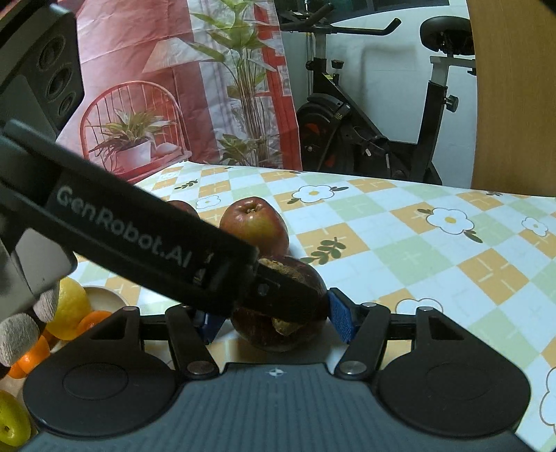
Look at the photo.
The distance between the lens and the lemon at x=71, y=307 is 148 millimetres.
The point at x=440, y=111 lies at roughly 612 millimetres from the camera.
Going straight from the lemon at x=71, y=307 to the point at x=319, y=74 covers 1155 millimetres.
